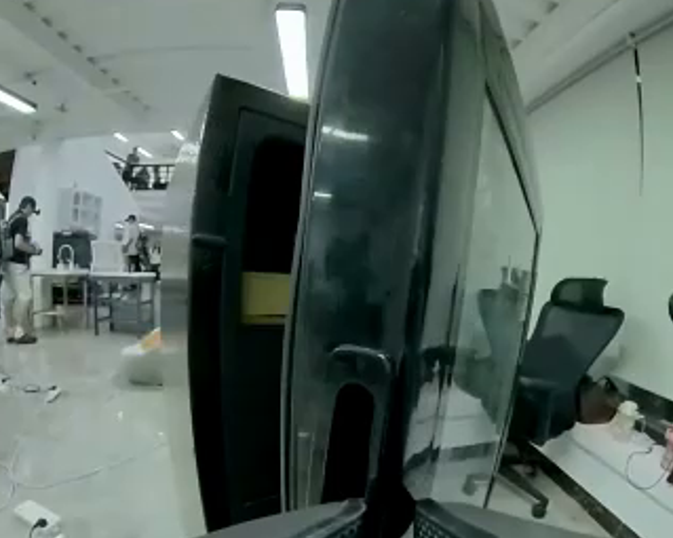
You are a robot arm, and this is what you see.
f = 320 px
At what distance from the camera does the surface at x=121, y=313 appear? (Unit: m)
3.751 m
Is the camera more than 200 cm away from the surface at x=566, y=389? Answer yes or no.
no
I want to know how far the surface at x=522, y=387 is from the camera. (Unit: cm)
101.1 cm
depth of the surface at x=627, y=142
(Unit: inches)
52.1 in
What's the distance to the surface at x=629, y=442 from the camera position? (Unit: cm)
87.8 cm
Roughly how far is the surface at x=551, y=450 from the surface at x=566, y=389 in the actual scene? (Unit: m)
0.552 m
